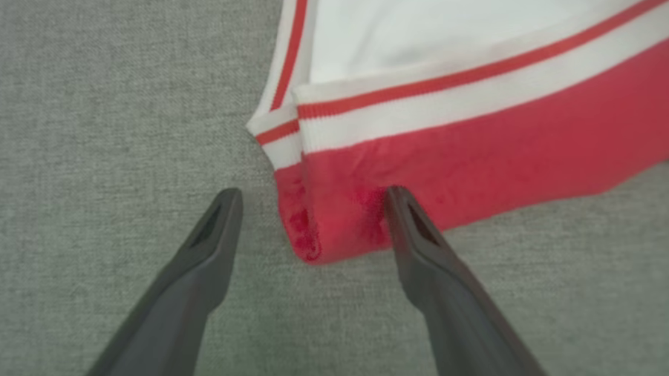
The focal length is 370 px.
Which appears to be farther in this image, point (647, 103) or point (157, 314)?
point (647, 103)

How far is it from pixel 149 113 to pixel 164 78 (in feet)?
0.04

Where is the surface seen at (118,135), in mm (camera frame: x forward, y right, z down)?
(112, -71, -17)

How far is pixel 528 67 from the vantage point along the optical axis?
0.10m

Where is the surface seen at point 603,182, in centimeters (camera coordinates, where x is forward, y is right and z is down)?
(10.8, 7.6, -0.2)

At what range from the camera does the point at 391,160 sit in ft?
0.33

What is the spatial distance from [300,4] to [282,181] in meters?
0.06

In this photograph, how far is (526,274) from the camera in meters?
0.11

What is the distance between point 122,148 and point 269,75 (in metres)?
0.05

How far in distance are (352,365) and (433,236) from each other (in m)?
0.05

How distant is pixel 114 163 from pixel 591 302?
151 mm

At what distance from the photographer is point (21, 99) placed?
0.11 metres

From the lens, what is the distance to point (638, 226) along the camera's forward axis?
110 millimetres

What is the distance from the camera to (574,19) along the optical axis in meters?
0.11

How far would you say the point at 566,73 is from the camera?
0.10 metres

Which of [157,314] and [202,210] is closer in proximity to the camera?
[157,314]

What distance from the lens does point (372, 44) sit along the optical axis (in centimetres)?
10.7

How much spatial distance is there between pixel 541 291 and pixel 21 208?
0.544ft

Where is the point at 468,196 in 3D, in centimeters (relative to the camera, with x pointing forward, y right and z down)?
(10.7, 3.8, 0.2)

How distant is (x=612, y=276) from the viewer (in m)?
0.11
